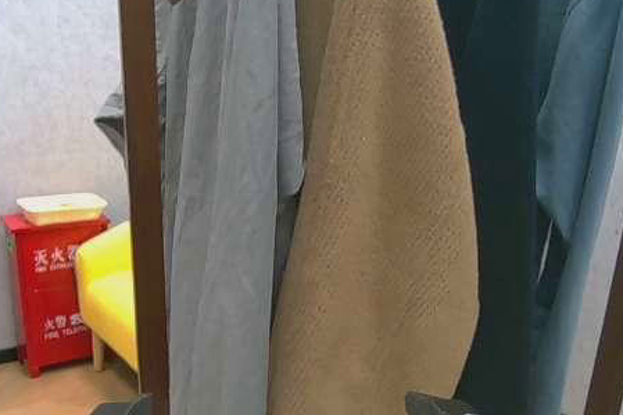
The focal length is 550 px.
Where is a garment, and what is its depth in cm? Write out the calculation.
Position in the image: (378, 304)
Edges: (303, 190), (471, 200)
Span in pixels = √((471 - 303)² + (200 - 190)²) = 168 px
Actual span ≈ 11.8 cm
Distance from the camera = focal length × actual span / span in pixels = 550 × 11.8 / 168 = 38.6 cm
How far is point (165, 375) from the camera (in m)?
0.640
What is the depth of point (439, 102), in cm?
36.9
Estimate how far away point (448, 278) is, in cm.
39.6
